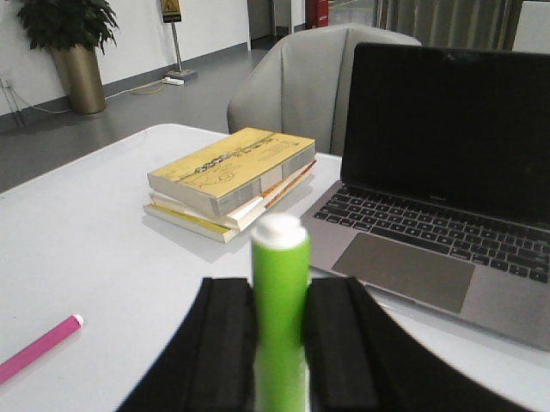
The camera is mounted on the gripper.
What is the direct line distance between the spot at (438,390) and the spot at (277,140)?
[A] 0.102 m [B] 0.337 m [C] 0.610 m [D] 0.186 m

C

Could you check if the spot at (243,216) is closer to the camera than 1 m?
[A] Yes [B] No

A

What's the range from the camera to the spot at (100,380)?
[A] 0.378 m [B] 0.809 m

A

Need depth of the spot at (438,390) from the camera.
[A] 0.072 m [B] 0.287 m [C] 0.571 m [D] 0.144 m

A

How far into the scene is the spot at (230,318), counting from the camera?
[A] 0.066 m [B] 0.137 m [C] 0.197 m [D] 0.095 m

D

